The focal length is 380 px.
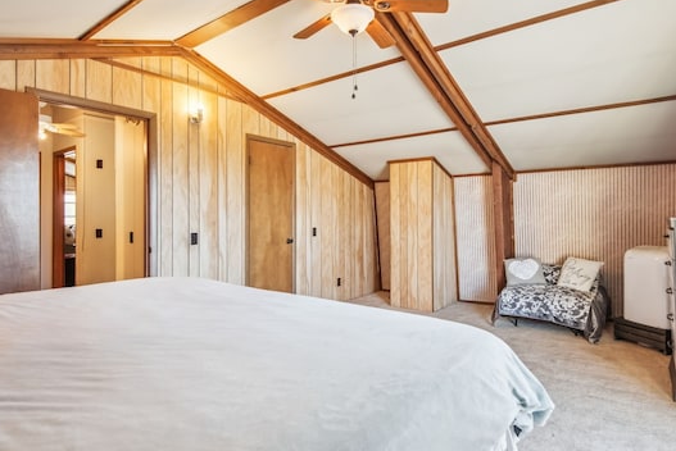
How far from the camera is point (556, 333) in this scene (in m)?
3.89

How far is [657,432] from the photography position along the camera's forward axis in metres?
2.10

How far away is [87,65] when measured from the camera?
3.09 m

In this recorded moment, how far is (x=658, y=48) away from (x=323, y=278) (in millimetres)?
4120

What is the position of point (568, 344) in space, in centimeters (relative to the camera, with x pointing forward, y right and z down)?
(358, 221, 113)

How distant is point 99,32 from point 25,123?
0.87 metres

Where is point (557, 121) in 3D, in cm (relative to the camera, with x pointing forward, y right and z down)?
(365, 219, -104)

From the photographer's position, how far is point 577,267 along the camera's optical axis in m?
4.32

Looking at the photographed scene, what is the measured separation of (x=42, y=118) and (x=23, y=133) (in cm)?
201

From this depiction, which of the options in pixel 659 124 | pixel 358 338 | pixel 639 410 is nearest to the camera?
pixel 358 338

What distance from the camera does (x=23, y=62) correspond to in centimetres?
278

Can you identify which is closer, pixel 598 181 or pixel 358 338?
pixel 358 338

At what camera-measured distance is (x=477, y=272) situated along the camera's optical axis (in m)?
5.34

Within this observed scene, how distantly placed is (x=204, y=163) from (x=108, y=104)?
0.95 metres

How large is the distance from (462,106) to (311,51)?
155 cm

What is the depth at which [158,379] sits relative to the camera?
973 millimetres

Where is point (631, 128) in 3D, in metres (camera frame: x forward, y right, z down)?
(3.57, 2.88, -0.95)

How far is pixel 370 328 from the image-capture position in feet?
4.54

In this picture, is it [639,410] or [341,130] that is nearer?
[639,410]

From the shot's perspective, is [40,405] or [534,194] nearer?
[40,405]

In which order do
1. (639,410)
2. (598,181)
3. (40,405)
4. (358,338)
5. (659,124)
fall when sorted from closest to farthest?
1. (40,405)
2. (358,338)
3. (639,410)
4. (659,124)
5. (598,181)

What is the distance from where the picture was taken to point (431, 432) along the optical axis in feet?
2.98

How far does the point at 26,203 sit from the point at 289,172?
265 centimetres
